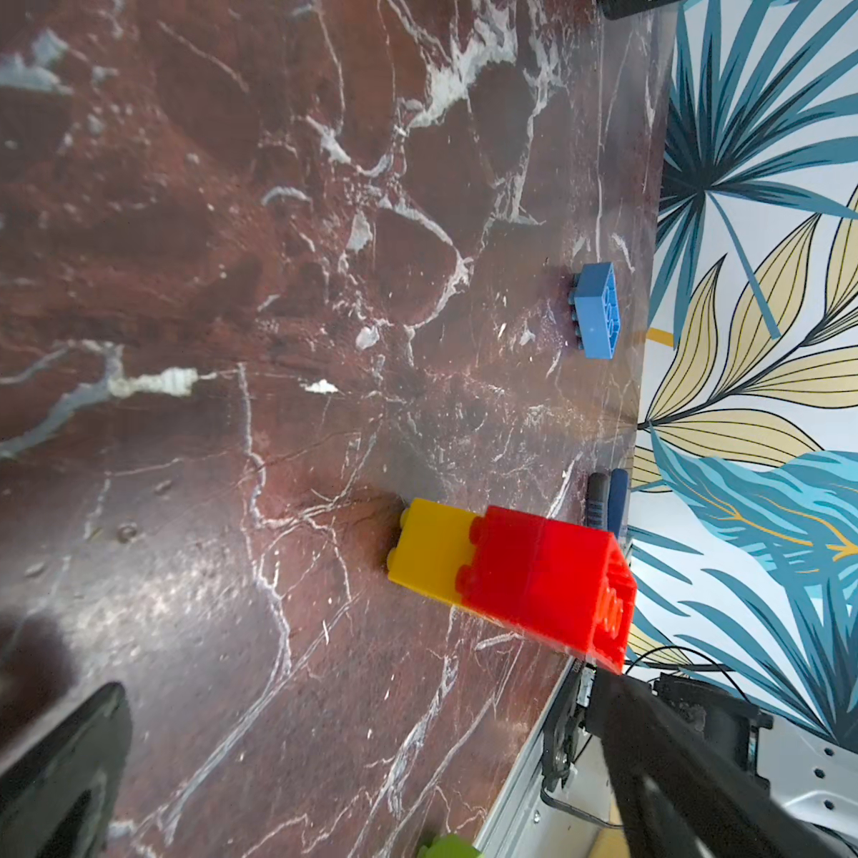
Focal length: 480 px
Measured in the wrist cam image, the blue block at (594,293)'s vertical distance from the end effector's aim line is 1.5 centimetres up.
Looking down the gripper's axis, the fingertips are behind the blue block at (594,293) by 27.7 centimetres.
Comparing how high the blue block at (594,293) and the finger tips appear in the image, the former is higher.
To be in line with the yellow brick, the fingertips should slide 2.4 centimetres to the right.
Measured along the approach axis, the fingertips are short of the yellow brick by 7.8 centimetres.
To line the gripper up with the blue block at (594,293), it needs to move 15.8 centimetres to the right.
